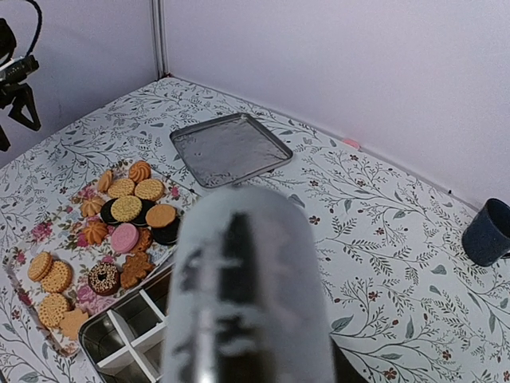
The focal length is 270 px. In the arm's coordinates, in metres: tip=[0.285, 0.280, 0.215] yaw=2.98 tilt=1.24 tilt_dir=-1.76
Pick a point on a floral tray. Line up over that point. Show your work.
Floral tray: at (57, 235)
Going straight down, the gripper lands at: (249, 381)
Error right in the picture ≈ -0.296 m
Error up in the picture ≈ 0.168 m
Picture right, in the arm's axes = (cos(yaw), sin(yaw)) = (cos(2.98), sin(2.98)) = (-0.987, 0.161)
Picture up, in the arm's axes = (-sin(yaw), cos(yaw)) = (-0.161, -0.987)
Move = error right × picture right + error up × picture up = -0.296 × (-0.987, 0.161) + 0.168 × (-0.161, -0.987) = (0.265, -0.213) m
Target = tip + move = (0.285, 0.280) + (0.265, -0.213) = (0.550, 0.067) m
Length of the move = √(0.265² + (-0.213)²) = 0.340 m
Lined up before the move (within 0.02 m)? 0.340 ≥ 0.02, so no
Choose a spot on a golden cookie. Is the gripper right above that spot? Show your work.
Golden cookie: at (126, 207)
Going straight down, the gripper lands at: (249, 381)
Error right in the picture ≈ -0.178 m
Error up in the picture ≈ 0.213 m
Picture right, in the arm's axes = (cos(yaw), sin(yaw)) = (cos(2.98), sin(2.98)) = (-0.987, 0.161)
Picture up, in the arm's axes = (-sin(yaw), cos(yaw)) = (-0.161, -0.987)
Move = error right × picture right + error up × picture up = -0.178 × (-0.987, 0.161) + 0.213 × (-0.161, -0.987) = (0.141, -0.239) m
Target = tip + move = (0.285, 0.280) + (0.141, -0.239) = (0.426, 0.041) m
Length of the move = √(0.141² + (-0.239)²) = 0.277 m
Lined up (within 0.02 m)? 0.277 ≥ 0.02, so no
